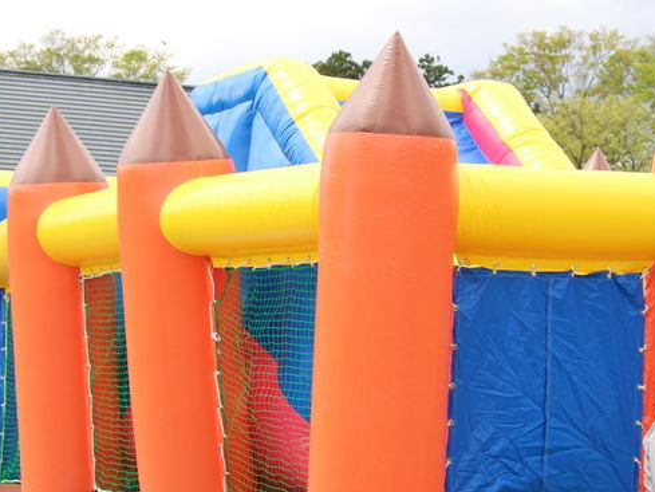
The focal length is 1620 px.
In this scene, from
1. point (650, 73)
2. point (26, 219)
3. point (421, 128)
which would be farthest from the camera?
point (650, 73)

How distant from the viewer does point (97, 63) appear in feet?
162

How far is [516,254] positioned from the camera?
6907mm

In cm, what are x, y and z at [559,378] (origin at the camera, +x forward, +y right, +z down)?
(778, 112, 64)

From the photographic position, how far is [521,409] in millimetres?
7727

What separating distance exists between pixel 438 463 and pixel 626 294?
1.71 m

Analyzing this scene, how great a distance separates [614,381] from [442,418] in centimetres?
157

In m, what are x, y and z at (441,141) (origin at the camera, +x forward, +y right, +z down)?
(6.58, 0.46, -0.42)

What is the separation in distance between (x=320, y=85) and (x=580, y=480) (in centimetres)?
258

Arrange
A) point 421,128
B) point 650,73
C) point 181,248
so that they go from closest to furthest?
point 421,128
point 181,248
point 650,73

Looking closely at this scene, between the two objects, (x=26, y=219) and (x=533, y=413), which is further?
(x=26, y=219)

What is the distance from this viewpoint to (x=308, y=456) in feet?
24.3

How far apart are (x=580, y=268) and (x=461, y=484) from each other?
1.21 metres

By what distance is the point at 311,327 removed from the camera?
8.00 m

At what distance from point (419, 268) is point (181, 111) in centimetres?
204

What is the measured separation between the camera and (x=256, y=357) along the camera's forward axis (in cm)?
829

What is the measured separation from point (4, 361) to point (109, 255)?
225 cm

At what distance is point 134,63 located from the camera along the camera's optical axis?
48.7 meters

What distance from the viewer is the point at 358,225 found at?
21.3ft

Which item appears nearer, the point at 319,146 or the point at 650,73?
the point at 319,146

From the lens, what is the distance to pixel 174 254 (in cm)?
778

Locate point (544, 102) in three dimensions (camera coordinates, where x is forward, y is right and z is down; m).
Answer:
(37.11, 4.99, -3.30)
